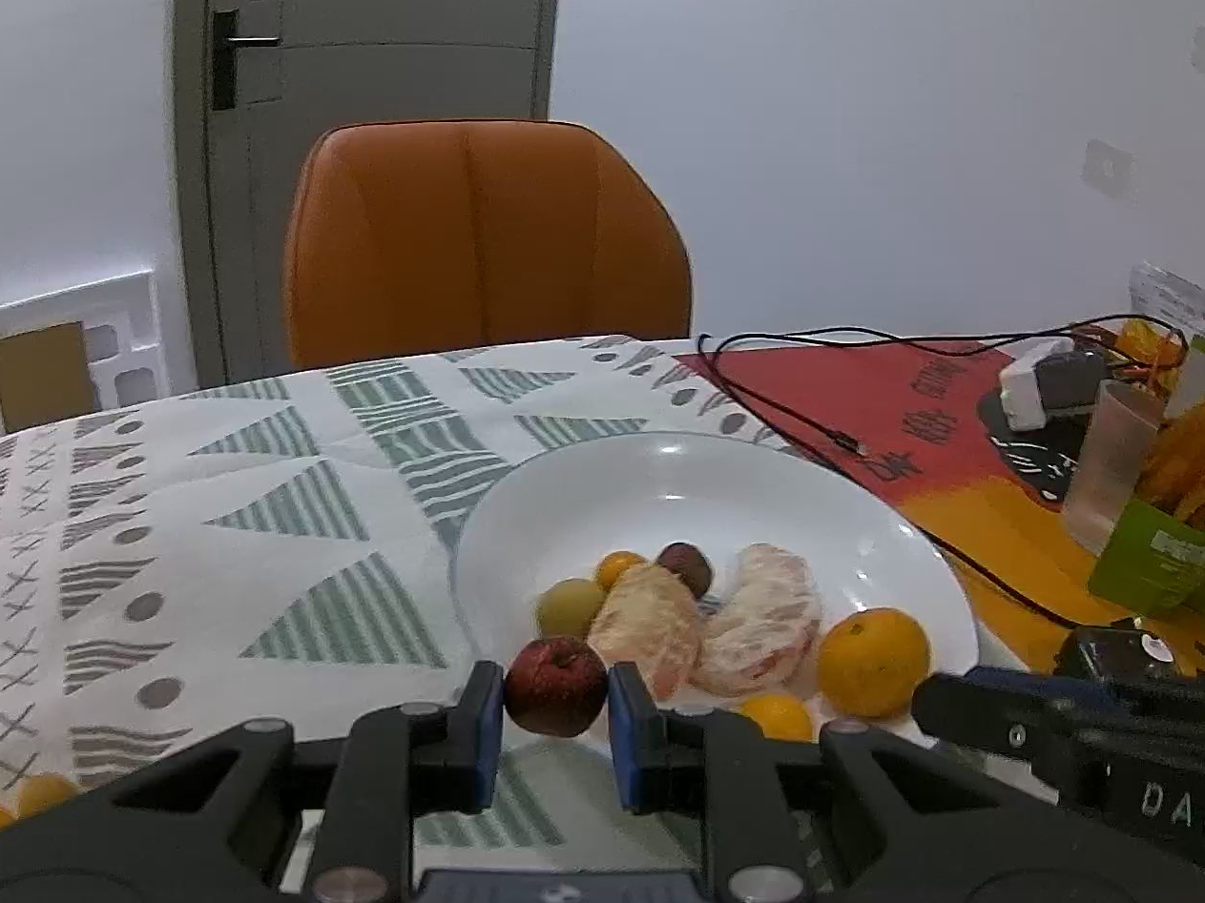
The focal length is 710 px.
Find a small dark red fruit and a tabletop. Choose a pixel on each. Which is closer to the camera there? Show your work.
Small dark red fruit: pixel (558, 686), depth ≈ 13.4 cm
Tabletop: pixel (119, 523), depth ≈ 30.0 cm
Comparison: 13.4 < 30.0
Closer to the camera: small dark red fruit
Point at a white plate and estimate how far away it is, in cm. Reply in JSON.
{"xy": [663, 466], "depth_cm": 33.6}
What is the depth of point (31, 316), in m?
1.214
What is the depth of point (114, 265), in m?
1.294
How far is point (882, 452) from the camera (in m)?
0.453
